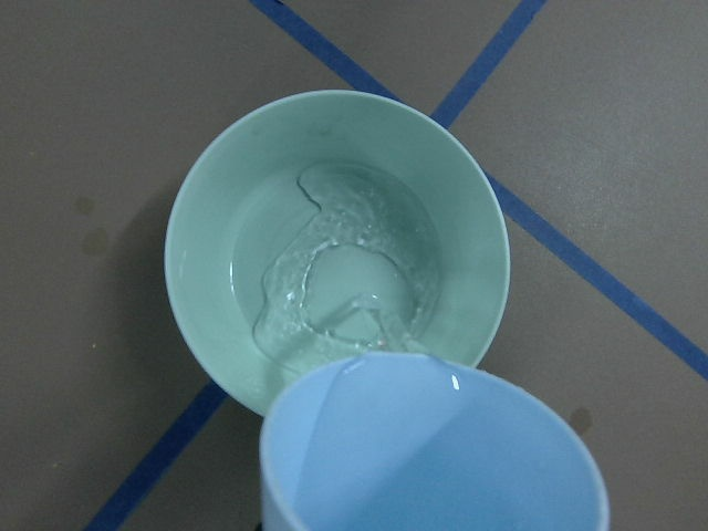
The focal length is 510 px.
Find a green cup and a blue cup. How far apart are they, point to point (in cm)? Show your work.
Green cup: pixel (337, 231), depth ≈ 21.9 cm
Blue cup: pixel (382, 441), depth ≈ 15.3 cm
Offset in the image plane ≈ 6.9 cm
Depth offset = 21.9 - 15.3 = 6.6 cm
Total distance = √(offset in the image plane² + depth offset²) = √(6.9² + 6.6²) = 9.5 cm
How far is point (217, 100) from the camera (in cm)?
22.4
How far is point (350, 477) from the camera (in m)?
0.15
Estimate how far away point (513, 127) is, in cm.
24.0
